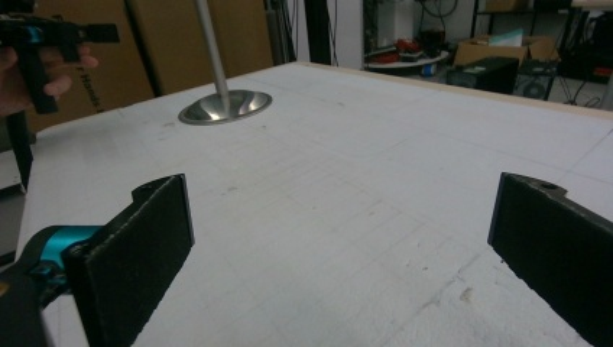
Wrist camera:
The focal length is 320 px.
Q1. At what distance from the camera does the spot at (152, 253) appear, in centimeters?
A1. 7.4 centimeters.

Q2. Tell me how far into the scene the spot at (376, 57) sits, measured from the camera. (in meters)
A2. 2.912 meters.

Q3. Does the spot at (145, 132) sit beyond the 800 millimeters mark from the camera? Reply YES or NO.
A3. NO.

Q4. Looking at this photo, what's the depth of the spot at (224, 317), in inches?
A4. 6.7 inches.

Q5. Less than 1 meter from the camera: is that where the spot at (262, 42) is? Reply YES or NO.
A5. NO.

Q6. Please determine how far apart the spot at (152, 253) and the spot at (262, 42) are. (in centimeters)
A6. 217.3 centimeters.

